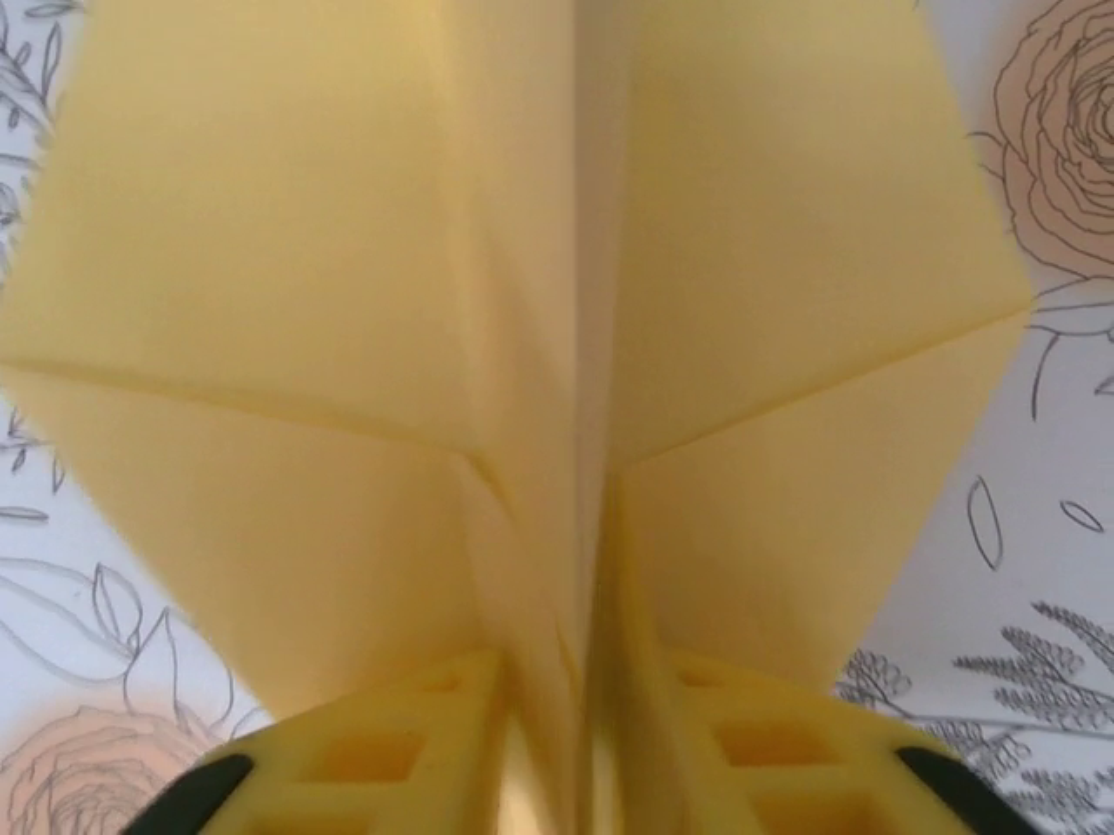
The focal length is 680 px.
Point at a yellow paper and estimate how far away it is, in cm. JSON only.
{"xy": [345, 251], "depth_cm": 8.9}
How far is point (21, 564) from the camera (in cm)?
9.3
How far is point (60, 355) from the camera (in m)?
0.090
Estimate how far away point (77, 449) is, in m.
0.091
